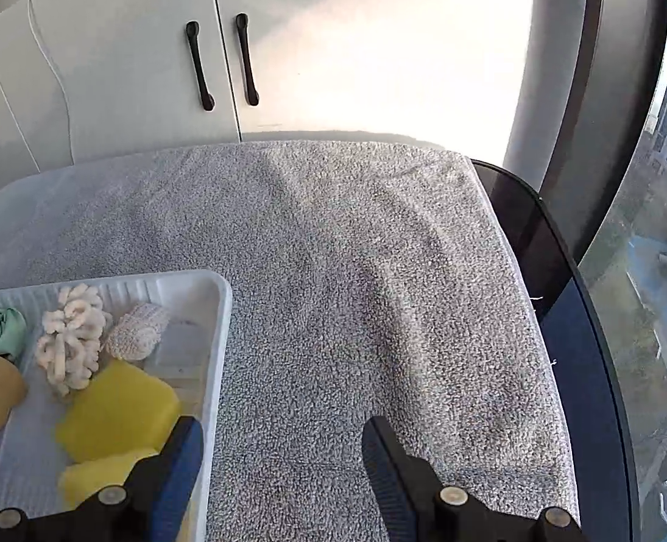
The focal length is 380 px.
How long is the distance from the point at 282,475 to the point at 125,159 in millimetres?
428

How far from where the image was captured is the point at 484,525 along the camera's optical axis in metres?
0.061

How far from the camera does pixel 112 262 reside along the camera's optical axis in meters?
0.278

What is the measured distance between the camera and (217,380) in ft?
0.584

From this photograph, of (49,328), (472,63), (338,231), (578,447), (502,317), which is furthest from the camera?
(472,63)

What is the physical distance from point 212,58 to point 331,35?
15.1 centimetres

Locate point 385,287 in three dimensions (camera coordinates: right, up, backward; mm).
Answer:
(36, -11, -256)

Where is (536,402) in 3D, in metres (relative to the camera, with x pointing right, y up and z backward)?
(0.130, -0.075, -0.199)

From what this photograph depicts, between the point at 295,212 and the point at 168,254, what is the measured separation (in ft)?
0.371

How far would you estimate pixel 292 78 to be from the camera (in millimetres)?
437

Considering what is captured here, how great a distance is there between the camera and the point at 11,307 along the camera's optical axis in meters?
0.222

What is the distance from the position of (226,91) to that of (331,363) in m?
0.399

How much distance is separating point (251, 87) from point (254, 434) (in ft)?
1.360

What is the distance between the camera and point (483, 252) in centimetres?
29.2

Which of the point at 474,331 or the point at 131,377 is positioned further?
the point at 474,331

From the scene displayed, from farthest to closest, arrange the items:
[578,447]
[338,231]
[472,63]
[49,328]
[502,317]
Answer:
[472,63], [338,231], [502,317], [578,447], [49,328]

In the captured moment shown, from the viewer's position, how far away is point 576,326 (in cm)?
25.4

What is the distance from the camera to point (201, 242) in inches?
11.64

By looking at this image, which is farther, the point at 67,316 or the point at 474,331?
the point at 474,331

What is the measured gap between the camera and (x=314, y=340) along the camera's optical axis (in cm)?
23.0

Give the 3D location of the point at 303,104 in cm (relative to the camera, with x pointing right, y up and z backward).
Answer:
(-3.3, 22.4, -46.5)

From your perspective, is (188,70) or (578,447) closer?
(578,447)

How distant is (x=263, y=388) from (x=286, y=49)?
0.403 metres
